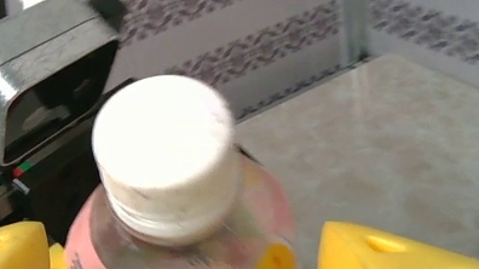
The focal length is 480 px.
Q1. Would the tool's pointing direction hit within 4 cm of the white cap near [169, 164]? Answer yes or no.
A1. Yes

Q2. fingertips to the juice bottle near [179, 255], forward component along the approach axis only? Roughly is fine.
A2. The juice bottle near [179, 255] is 1 cm ahead.

